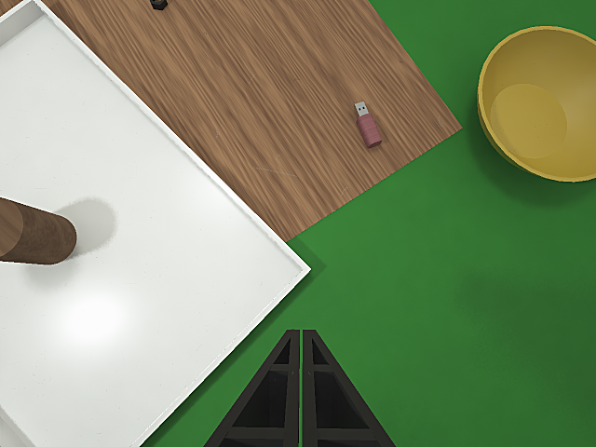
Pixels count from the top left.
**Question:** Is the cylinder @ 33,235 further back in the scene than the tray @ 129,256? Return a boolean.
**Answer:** False

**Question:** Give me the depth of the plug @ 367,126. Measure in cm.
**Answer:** 28.5 centimetres.

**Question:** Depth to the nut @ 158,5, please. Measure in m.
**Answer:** 0.298 metres.

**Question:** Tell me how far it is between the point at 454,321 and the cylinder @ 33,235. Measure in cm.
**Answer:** 29.7 centimetres.

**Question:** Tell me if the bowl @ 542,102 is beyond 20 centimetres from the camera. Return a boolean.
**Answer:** True

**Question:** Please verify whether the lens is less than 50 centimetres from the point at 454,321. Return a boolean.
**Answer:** True

